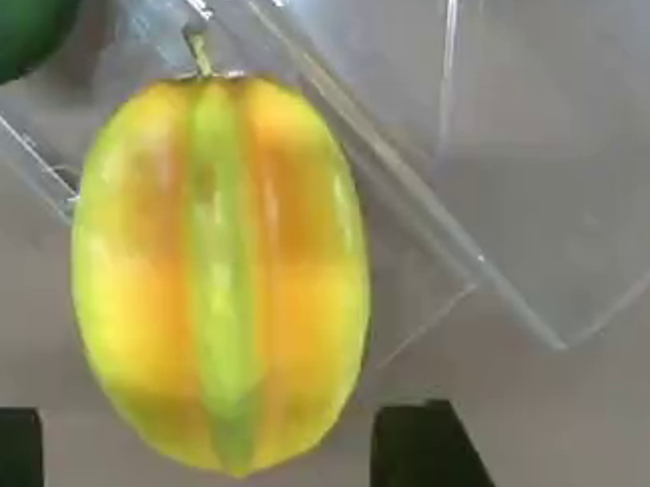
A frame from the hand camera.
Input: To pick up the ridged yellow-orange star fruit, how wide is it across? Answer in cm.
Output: 7.2 centimeters
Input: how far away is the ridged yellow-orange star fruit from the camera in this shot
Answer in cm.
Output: 17.0 centimeters
